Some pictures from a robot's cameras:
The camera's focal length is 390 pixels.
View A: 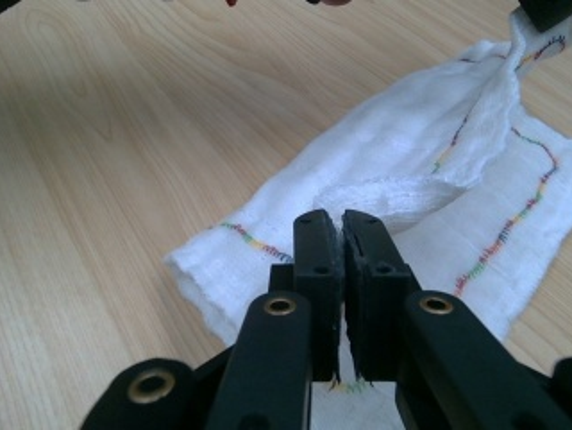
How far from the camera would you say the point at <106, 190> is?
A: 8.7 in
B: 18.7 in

A: 8.7 in

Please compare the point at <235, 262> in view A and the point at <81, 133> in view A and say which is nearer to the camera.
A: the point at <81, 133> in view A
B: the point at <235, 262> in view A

B: the point at <235, 262> in view A

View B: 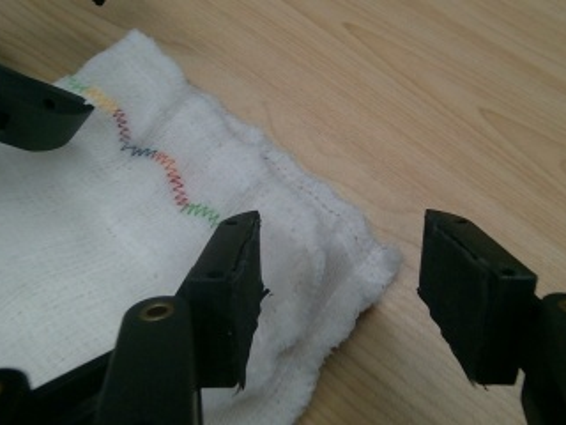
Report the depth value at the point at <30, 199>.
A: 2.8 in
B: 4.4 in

B: 4.4 in

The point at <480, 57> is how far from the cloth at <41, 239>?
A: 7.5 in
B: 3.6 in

A: 7.5 in

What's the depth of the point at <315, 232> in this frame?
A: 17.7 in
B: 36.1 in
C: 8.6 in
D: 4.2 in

D: 4.2 in

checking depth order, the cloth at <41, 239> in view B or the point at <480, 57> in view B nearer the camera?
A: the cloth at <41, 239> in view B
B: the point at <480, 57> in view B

A: the cloth at <41, 239> in view B

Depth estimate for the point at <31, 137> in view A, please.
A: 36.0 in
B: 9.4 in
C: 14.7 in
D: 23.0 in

B: 9.4 in

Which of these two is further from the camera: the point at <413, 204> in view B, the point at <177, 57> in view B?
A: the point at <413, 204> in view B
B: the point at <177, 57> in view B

B: the point at <177, 57> in view B

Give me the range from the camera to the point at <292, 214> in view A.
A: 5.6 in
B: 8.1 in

B: 8.1 in

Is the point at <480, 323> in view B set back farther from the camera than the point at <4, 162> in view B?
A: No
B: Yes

A: No

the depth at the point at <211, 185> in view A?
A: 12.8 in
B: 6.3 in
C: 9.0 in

C: 9.0 in

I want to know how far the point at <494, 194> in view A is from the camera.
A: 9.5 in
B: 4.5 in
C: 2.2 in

A: 9.5 in

